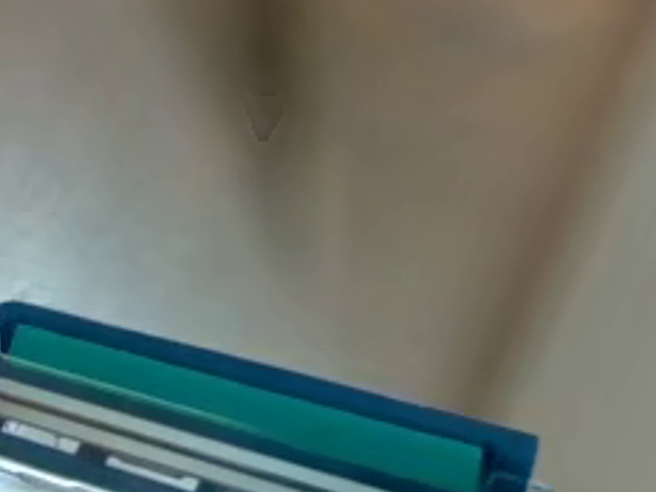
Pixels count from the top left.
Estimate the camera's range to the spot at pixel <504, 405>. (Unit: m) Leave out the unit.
0.232

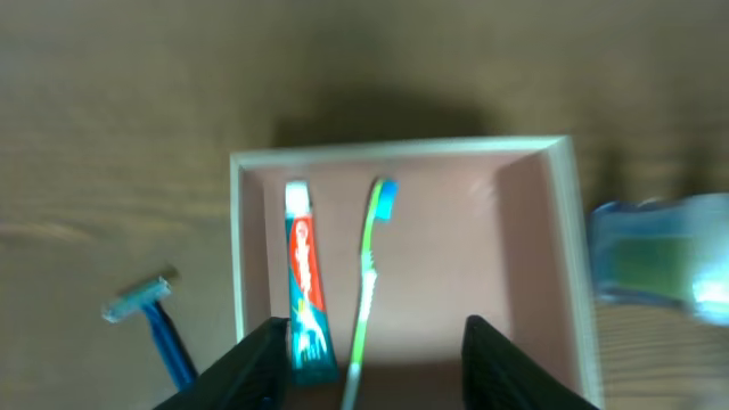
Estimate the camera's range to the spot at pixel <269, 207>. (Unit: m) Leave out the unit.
0.292

